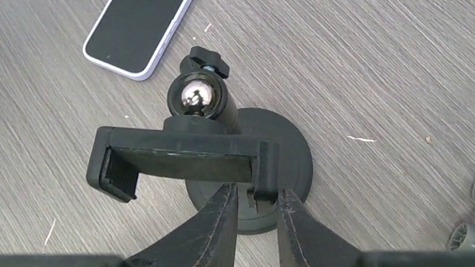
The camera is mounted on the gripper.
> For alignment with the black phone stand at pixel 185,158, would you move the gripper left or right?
left
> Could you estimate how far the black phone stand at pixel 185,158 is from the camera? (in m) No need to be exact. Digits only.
0.14
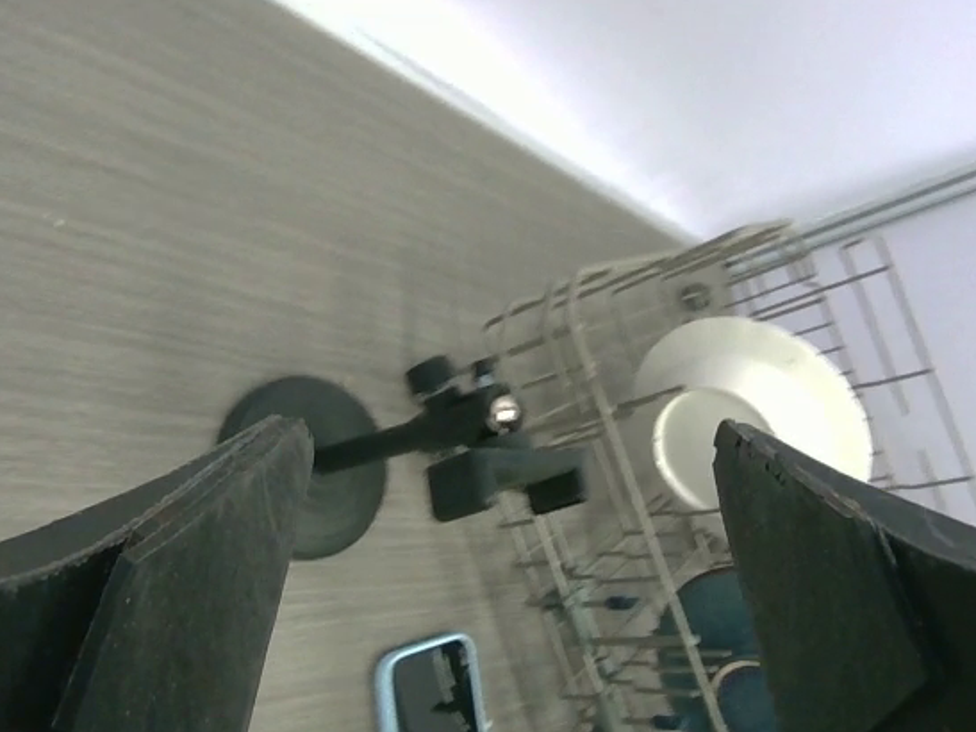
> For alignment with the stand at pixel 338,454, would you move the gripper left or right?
left
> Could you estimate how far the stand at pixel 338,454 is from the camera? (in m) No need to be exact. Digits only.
0.40
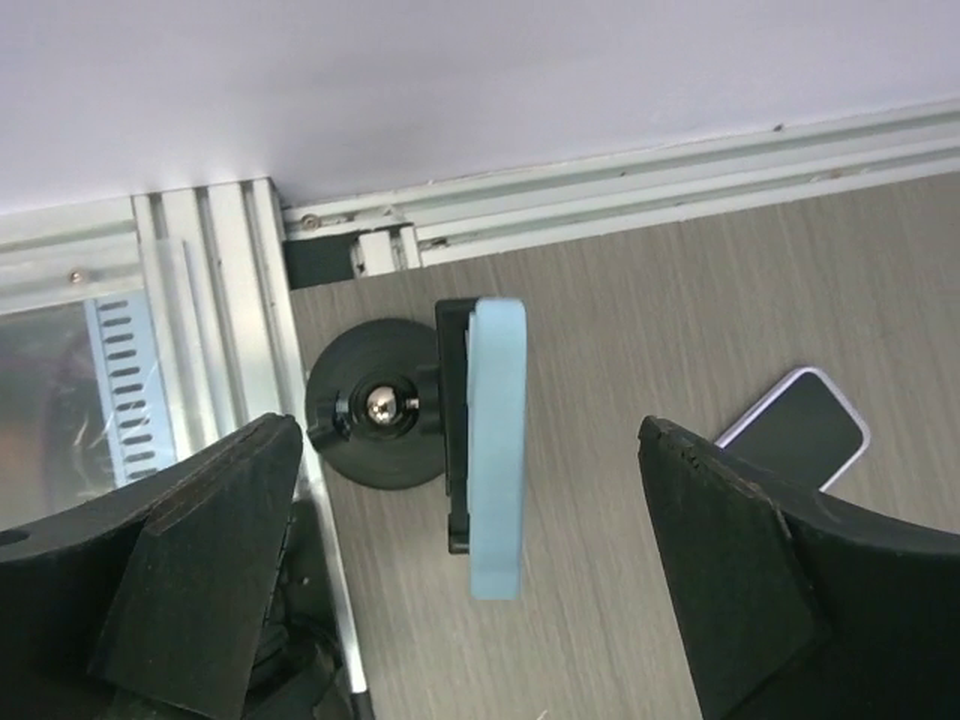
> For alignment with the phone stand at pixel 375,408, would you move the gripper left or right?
left
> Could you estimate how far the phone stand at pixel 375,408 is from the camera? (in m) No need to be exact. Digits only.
0.37
